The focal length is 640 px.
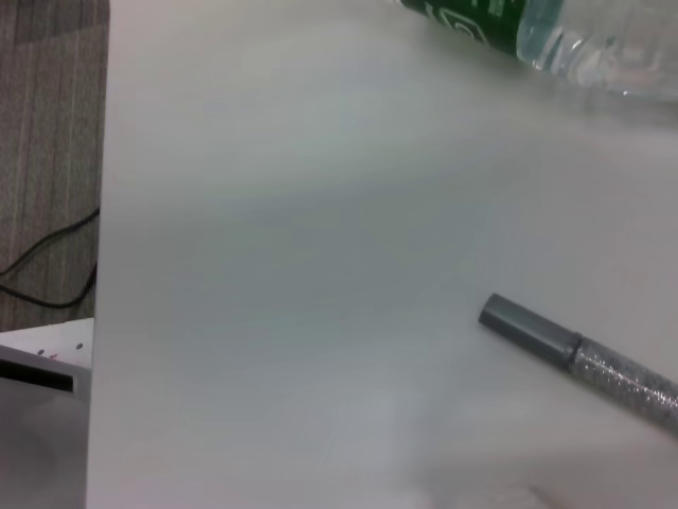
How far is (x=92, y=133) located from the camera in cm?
138.8

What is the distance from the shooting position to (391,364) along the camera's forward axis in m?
0.236

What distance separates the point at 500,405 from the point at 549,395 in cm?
1.7

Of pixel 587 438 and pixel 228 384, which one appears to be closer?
pixel 587 438

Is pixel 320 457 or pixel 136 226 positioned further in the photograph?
pixel 136 226

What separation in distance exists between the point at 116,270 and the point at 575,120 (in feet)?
0.654

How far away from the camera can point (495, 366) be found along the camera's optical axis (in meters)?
0.227

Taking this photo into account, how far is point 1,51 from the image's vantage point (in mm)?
1540

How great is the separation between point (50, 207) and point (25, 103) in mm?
290

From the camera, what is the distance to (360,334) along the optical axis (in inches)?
9.54

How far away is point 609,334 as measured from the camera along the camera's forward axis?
221 mm

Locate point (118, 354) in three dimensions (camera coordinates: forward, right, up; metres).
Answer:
(0.264, -0.093, -0.040)

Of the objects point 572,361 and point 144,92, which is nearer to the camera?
point 572,361

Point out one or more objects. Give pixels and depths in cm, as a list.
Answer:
- bottle [530,25]: 22.8 cm
- knife [577,355]: 21.4 cm

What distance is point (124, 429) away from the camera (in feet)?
0.829

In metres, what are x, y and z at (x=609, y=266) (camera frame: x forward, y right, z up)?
(0.229, 0.093, -0.004)

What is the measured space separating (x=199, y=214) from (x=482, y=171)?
0.395ft

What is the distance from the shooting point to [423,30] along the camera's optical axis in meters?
0.281
